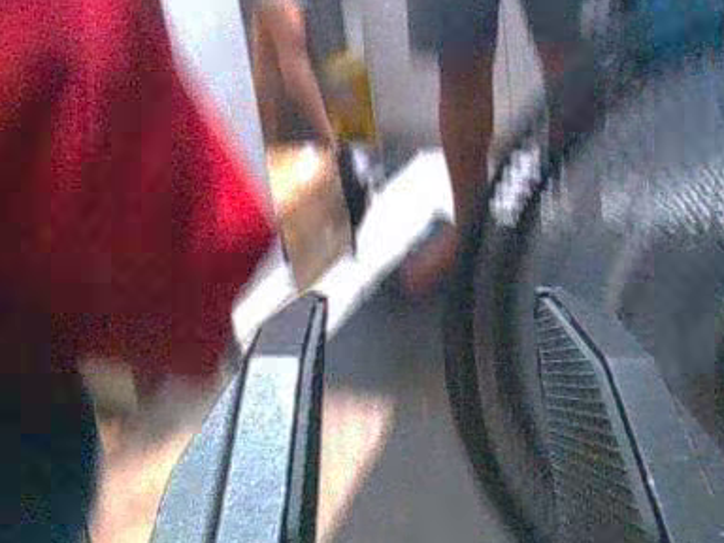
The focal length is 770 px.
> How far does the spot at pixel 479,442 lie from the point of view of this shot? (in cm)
40.6 centimeters
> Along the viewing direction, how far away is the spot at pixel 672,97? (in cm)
33.5 centimeters
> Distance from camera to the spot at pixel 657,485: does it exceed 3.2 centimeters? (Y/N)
Y
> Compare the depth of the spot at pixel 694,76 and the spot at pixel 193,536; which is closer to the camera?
the spot at pixel 193,536
